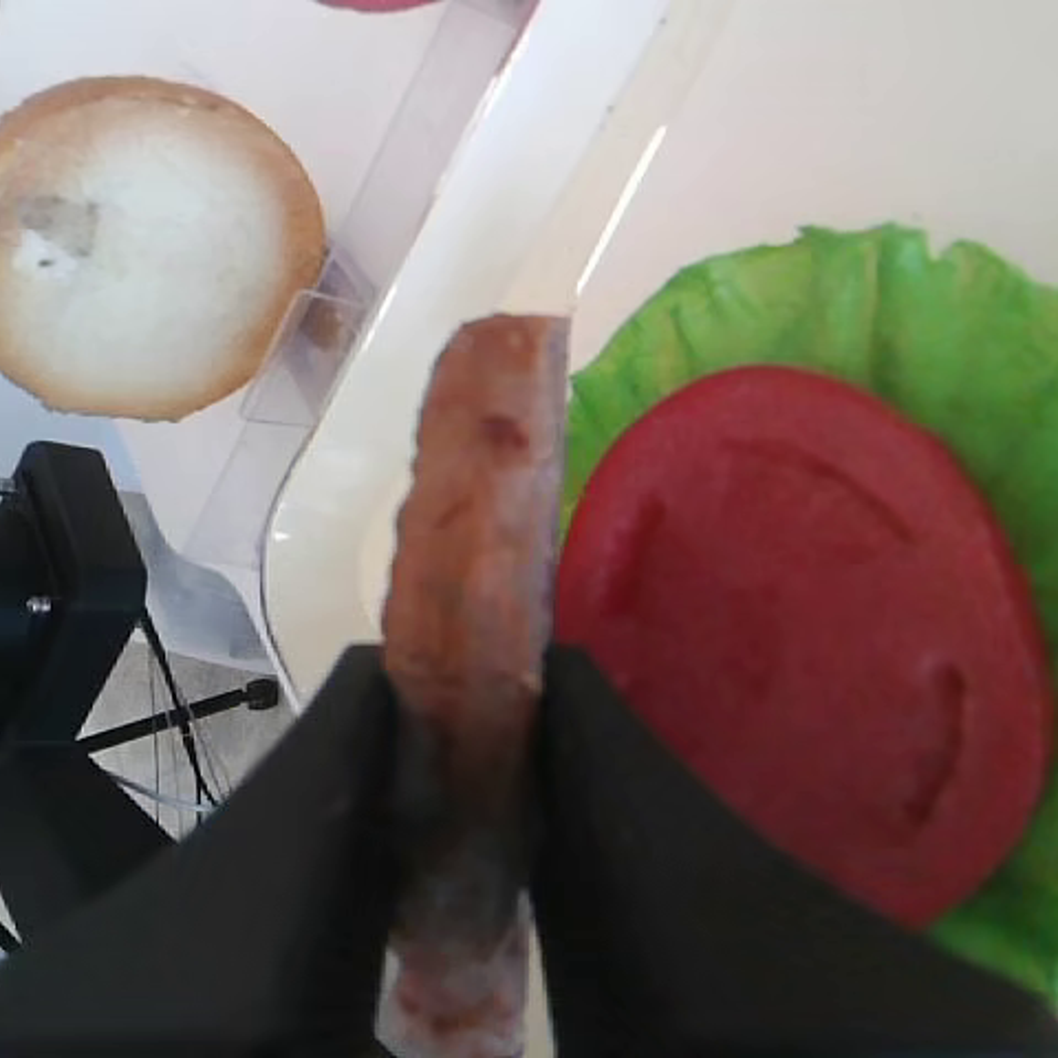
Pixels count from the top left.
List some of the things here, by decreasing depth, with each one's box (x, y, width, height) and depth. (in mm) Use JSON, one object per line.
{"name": "clear plastic holder", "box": [185, 0, 351, 569], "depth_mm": 308}
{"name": "red tomato slice", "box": [558, 368, 496, 558], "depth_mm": 152}

